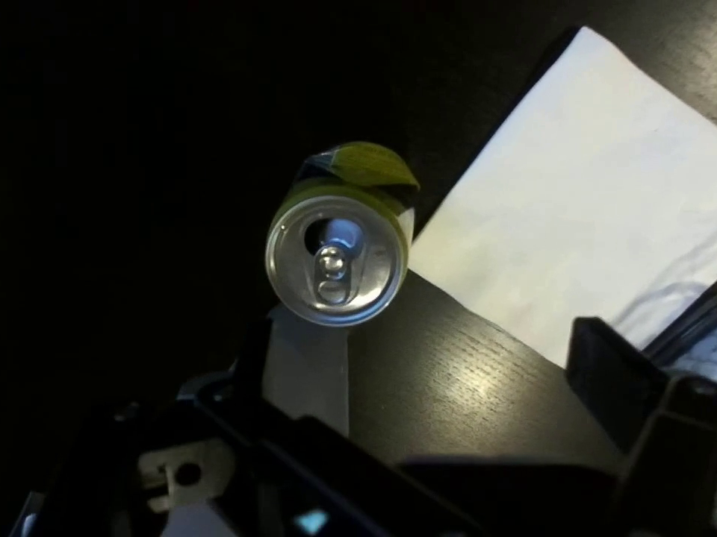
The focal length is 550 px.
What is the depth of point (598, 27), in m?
0.293
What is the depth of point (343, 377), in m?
0.343
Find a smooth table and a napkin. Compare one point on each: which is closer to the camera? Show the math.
Smooth table: at (475, 388), depth ≈ 38.8 cm
Napkin: at (587, 198), depth ≈ 32.6 cm
Comparison: 32.6 < 38.8
Closer to the camera: napkin
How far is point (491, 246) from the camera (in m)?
0.346
